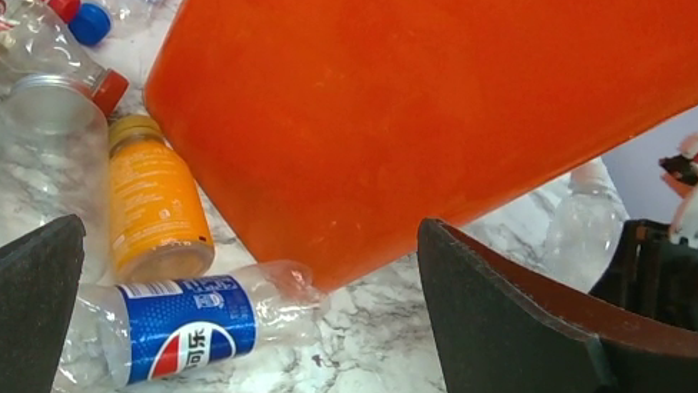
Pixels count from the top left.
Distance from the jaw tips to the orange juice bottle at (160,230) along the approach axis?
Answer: About 10.1 cm
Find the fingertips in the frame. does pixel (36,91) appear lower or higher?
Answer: Higher
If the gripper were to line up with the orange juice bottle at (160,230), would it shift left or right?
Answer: Left
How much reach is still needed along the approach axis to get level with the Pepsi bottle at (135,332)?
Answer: About 4.0 cm
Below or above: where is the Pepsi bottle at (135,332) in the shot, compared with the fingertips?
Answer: Below
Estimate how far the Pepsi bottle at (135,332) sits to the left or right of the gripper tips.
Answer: 6.8 cm left
